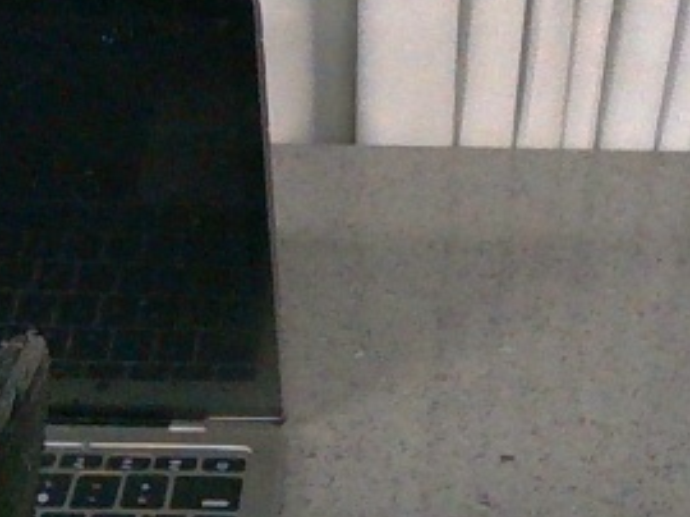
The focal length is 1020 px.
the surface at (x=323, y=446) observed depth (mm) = 441
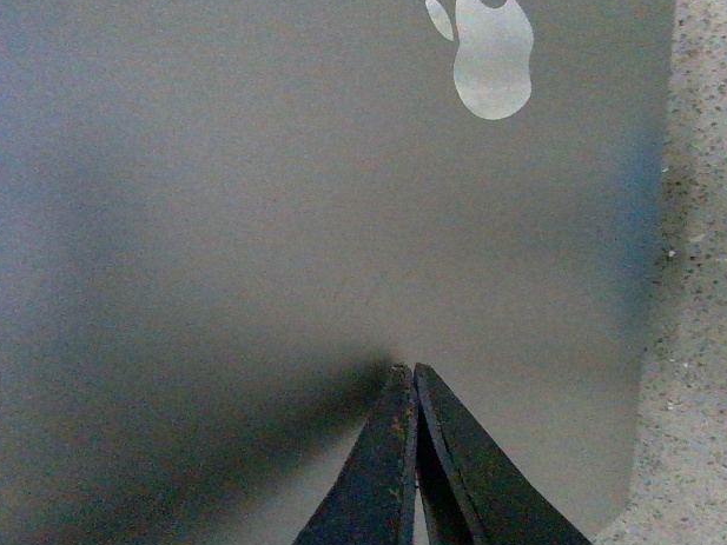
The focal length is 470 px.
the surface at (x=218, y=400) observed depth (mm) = 80
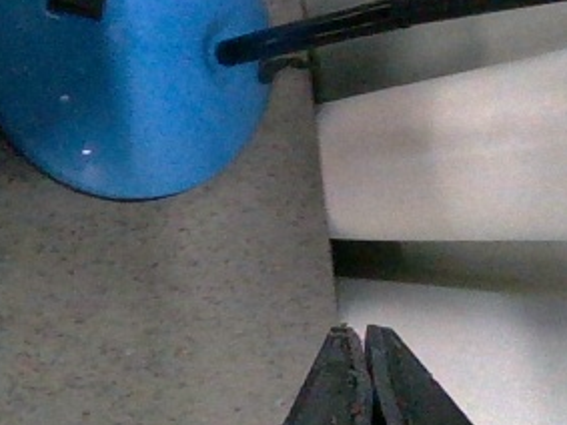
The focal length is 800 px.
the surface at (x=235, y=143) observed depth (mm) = 372
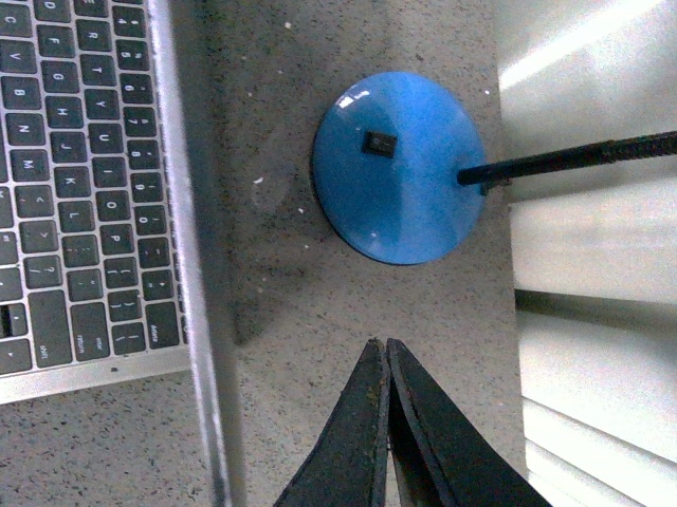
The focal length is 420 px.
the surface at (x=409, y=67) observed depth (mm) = 322
